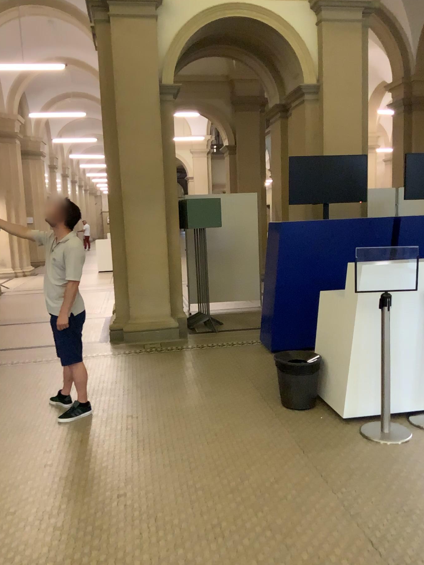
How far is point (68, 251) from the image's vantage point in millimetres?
3751

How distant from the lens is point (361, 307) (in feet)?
11.4

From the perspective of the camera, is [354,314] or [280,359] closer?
[354,314]

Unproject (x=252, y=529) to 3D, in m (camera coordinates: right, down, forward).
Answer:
(0.20, 1.21, 2.41)

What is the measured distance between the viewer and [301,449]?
3.21 m

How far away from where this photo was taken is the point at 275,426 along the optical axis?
3.58 m

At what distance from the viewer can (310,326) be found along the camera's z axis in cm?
415

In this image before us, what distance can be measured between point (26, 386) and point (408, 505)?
3407 mm

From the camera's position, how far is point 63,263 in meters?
3.77

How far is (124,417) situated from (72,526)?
1.37 metres

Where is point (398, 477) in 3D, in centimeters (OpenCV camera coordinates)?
(108, 112, 283)

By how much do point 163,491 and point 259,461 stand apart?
64 centimetres

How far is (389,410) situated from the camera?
3.69 metres

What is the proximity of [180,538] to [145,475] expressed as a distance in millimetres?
646

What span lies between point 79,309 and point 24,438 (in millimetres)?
1011

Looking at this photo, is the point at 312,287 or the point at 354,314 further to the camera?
the point at 312,287

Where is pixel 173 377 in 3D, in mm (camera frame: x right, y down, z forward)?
(-376, 922, 4780)

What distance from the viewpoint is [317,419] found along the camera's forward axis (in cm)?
368

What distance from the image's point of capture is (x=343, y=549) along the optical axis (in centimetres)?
224

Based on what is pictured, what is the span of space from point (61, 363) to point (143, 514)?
5.40 ft
